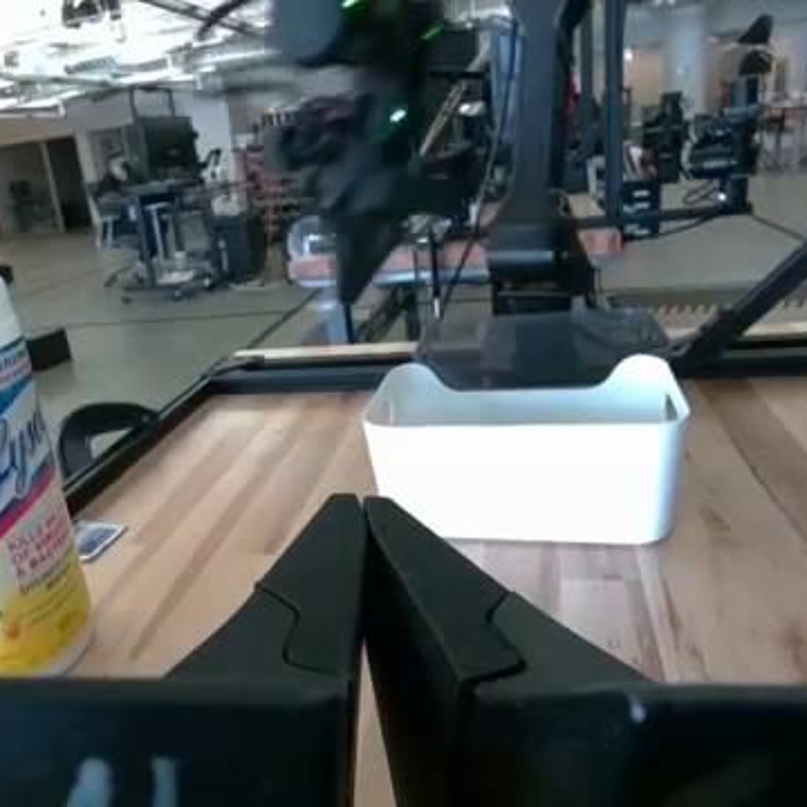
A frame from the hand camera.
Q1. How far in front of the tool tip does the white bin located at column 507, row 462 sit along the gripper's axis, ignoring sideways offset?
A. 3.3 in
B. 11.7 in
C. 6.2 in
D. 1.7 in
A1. B.

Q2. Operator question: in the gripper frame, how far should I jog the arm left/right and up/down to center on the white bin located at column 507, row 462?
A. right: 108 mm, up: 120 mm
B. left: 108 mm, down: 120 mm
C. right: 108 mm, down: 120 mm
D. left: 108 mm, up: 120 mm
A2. C.

